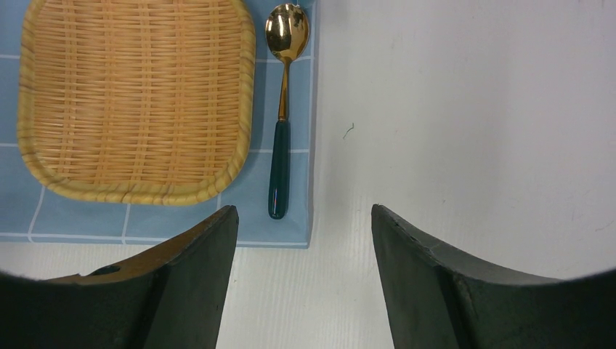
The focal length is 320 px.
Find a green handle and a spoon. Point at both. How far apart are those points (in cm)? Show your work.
Green handle: pixel (279, 174), depth: about 27.1 cm
Spoon: pixel (288, 30), depth: about 26.1 cm
Gap across the image: about 12.0 cm
Depth gap = 27.1 - 26.1 = 1.0 cm
Straight-line distance = sqrt(gap across the image^2 + depth gap^2) = sqrt(12.0^2 + 1.0^2) = 12.0 cm
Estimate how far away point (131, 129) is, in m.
0.279
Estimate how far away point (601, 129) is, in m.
0.276
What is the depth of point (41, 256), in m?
0.287
